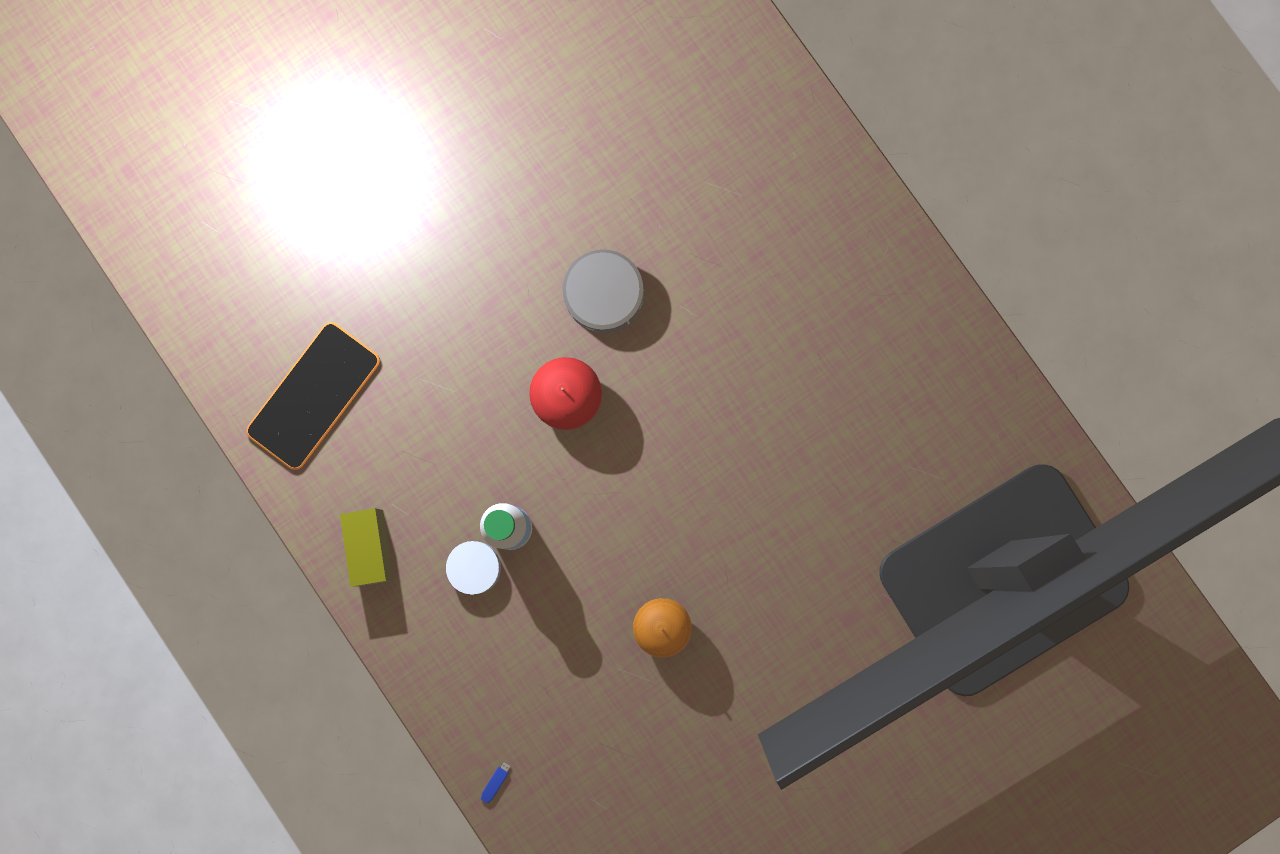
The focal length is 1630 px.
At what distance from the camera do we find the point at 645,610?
5.474 feet

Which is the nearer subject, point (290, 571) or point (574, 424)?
point (574, 424)

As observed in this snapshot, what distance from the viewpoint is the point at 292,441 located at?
173.5 cm

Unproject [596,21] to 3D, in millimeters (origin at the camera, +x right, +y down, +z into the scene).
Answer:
(-47, -441, 1774)

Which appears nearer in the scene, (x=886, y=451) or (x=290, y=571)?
(x=886, y=451)

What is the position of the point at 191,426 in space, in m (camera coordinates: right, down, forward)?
(-0.667, -0.001, 2.429)

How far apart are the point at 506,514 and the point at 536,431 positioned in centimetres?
14.1

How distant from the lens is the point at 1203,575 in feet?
7.737

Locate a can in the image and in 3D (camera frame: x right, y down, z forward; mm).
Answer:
(603, 291), at (-38, -142, 1711)

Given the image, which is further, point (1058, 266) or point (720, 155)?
point (1058, 266)

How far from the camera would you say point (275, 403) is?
1.739 metres

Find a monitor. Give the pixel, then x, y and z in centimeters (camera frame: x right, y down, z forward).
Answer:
[1021,593], at (34.3, 15.0, 146.7)

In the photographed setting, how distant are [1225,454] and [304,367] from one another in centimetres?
94.2

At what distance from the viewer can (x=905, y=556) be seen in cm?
170.0

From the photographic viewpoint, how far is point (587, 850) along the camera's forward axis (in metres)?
1.693

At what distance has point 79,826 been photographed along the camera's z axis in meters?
2.380

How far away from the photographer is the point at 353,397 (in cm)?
173.8

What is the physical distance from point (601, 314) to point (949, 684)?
0.624 m

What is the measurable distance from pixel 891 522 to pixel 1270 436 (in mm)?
390
